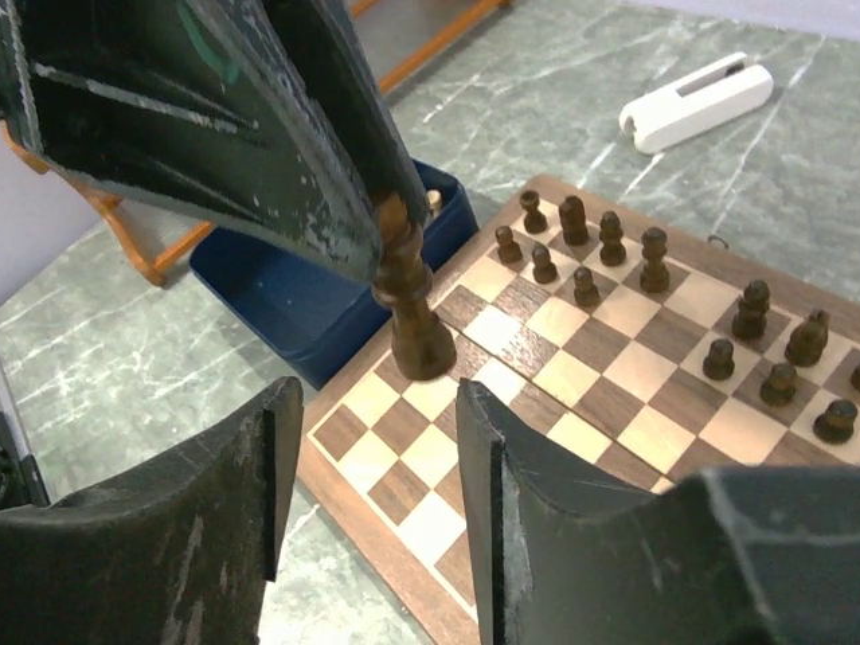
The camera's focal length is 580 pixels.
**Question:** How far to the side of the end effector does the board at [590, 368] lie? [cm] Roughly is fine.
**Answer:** right by 12 centimeters

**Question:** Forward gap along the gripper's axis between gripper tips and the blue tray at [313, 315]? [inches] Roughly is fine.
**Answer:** about 9 inches

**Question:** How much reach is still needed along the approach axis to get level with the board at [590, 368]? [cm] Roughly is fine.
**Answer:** about 12 centimeters

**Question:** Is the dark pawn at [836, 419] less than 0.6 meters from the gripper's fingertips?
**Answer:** yep

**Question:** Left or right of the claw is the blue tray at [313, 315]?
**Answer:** left

